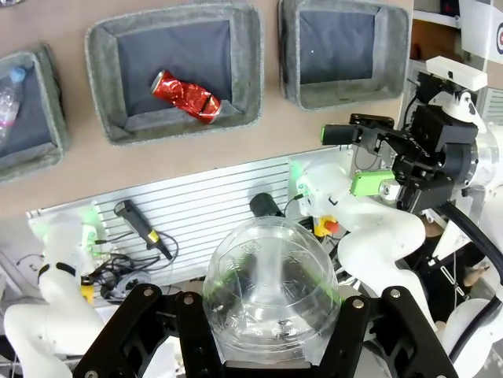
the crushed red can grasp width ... 0.049 meters
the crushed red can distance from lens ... 0.465 meters
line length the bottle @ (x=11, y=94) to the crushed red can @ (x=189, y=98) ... 0.341 meters
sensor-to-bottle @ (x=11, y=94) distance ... 0.364 meters
